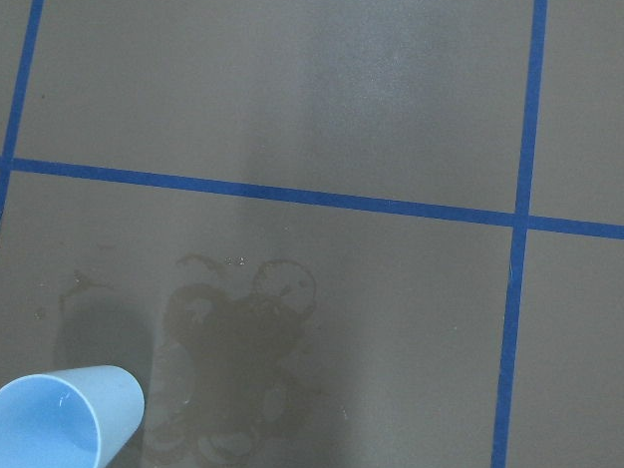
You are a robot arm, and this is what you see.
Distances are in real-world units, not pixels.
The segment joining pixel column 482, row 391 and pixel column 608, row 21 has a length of 11.3 in.
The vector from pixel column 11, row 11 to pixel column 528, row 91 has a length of 16.2 in.
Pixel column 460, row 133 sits 13.4 in from the camera.
